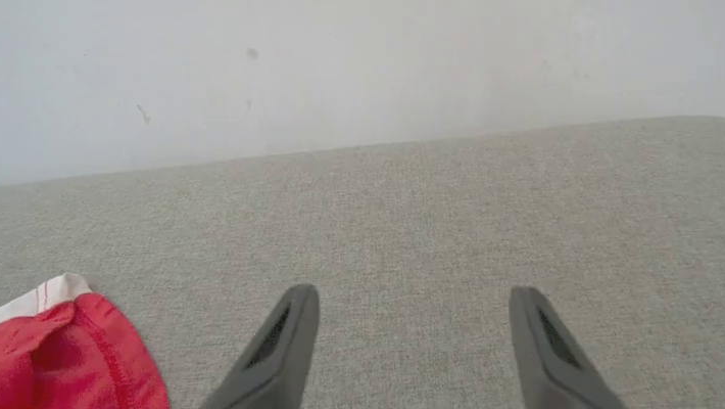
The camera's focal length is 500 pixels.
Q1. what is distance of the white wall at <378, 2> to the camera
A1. Roughly 443 mm.

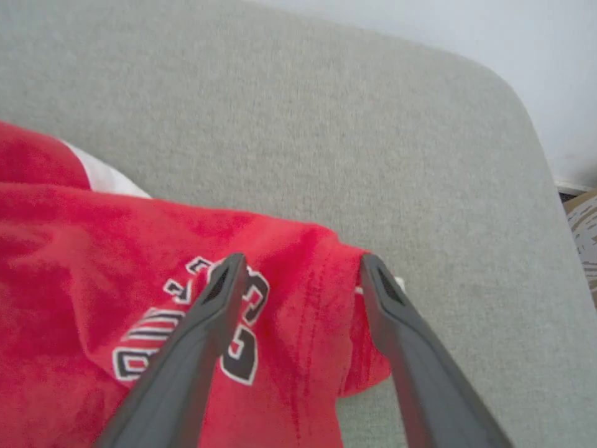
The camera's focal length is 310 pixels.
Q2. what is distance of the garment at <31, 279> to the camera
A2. Roughly 109 mm.

